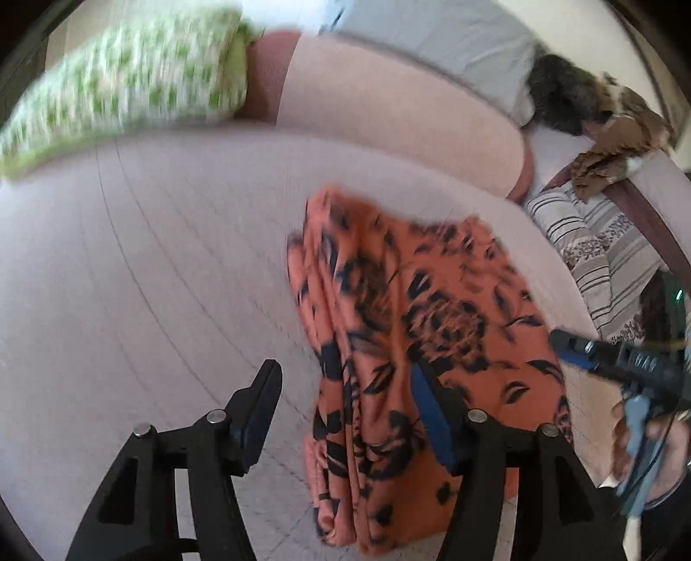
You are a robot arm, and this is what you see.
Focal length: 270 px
Given the surface at [335, 259] and the surface at [297, 211], return the one farther from the camera. Tell me briefly.

The farther one is the surface at [297, 211].

Estimate how far from the lens the surface at [217, 337] is. A rough figure will do. Tell me briefly.

15 centimetres, roughly.

Distance of the surface at [239, 461] from the lens? A rough figure will do. Tell me briefly.

Maybe 6 centimetres.

Identify the one closer to the camera: the surface at [284, 147] or the surface at [126, 251]. Tell me briefly.

The surface at [126, 251], by the look of it.

is the surface at [345, 319] further away than 8.5 centimetres from cam

Yes.

Distance of the surface at [297, 211] relative to the surface at [345, 319]? A rough figure will do. Tell me briefly.

14 centimetres or so.

What's the as-the-crow-flies distance from the surface at [239, 461] to the surface at [126, 251]? A rough figure will do. Tell me briefly.

Close to 20 centimetres.

